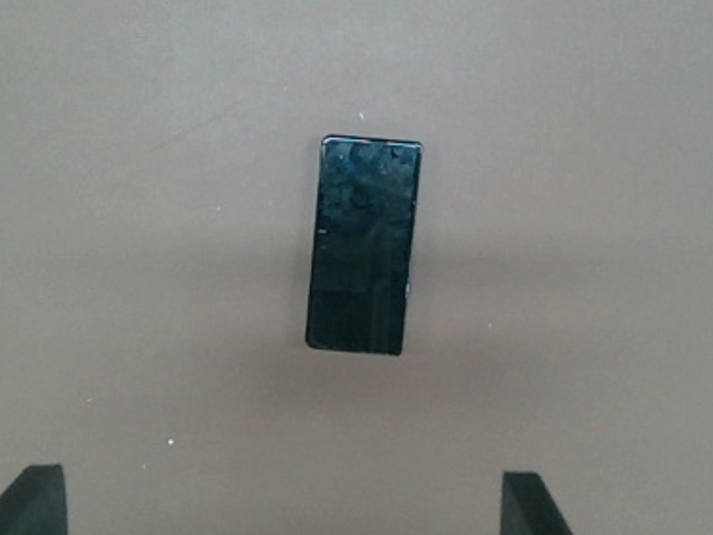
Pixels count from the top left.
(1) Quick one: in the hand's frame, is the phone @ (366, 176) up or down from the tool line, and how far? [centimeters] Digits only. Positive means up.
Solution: 4.7
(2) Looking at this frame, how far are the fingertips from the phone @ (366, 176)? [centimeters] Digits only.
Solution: 37.6
